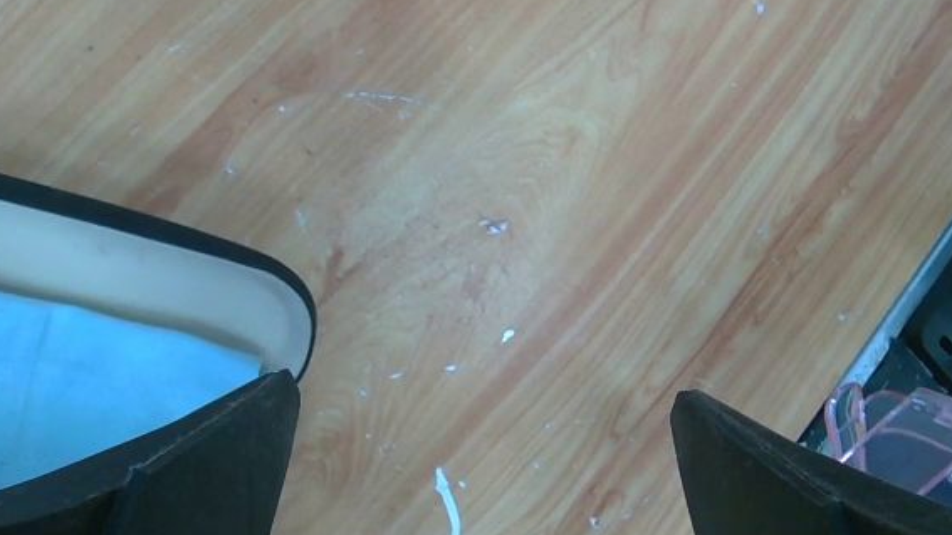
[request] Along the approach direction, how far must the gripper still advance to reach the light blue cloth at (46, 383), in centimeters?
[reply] 3.0
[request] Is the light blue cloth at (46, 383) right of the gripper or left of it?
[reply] left
